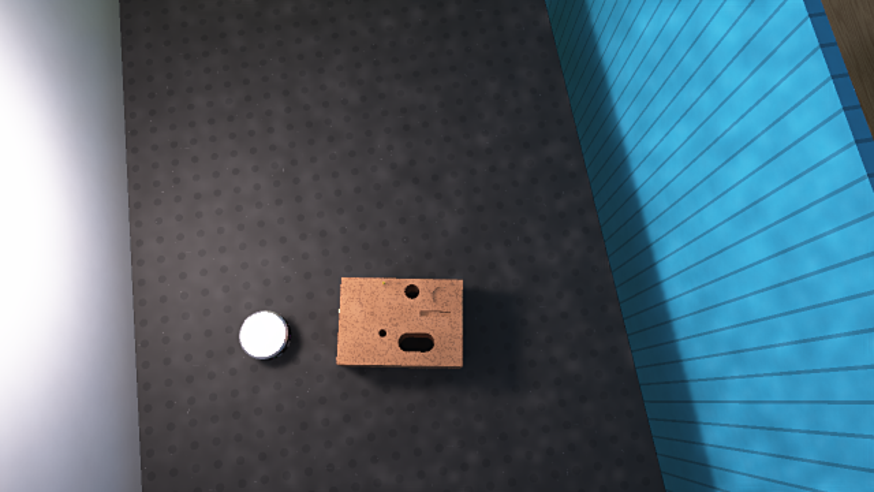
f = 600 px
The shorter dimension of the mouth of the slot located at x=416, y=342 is 3.2 cm.
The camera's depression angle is 76°.
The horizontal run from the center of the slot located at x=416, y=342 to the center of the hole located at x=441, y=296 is 8.9 cm.
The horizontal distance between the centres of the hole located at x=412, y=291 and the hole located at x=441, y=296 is 5.1 cm.
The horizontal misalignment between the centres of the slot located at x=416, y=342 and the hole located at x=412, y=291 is 8.7 cm.
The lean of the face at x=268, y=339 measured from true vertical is 90°.
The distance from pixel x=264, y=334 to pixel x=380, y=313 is 21.0 cm.
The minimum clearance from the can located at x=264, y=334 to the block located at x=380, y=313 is 9.4 cm.
